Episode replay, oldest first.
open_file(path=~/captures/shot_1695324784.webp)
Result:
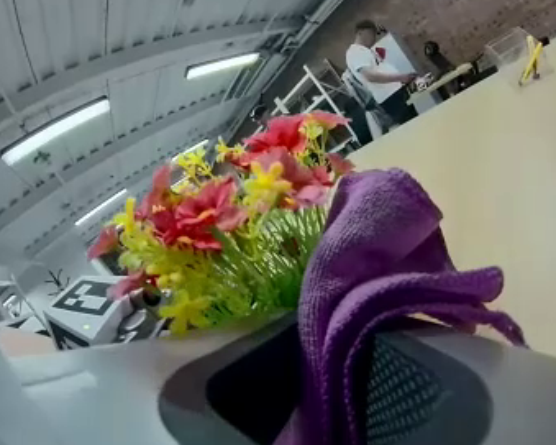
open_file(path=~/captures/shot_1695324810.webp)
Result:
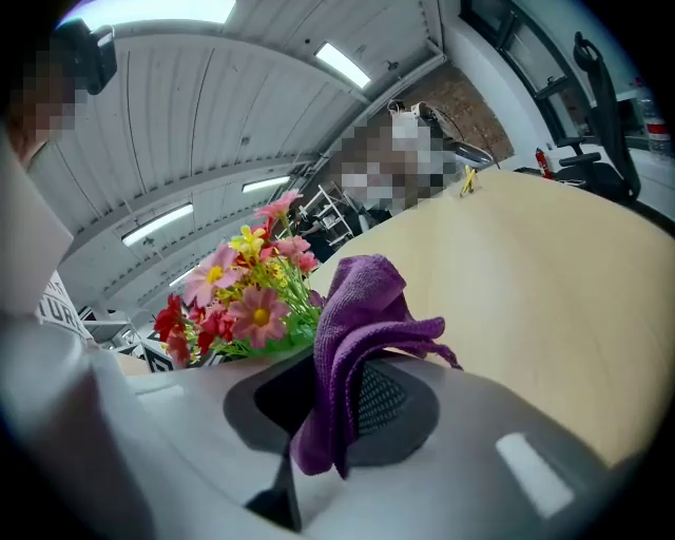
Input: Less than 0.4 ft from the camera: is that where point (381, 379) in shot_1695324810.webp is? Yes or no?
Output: Yes
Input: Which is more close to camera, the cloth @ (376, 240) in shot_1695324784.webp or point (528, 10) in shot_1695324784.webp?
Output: cloth @ (376, 240) in shot_1695324784.webp
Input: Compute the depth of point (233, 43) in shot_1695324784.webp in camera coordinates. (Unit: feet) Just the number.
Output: 10.4
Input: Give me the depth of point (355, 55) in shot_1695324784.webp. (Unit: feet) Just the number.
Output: 6.0
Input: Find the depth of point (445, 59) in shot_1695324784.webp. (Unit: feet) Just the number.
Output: 6.8
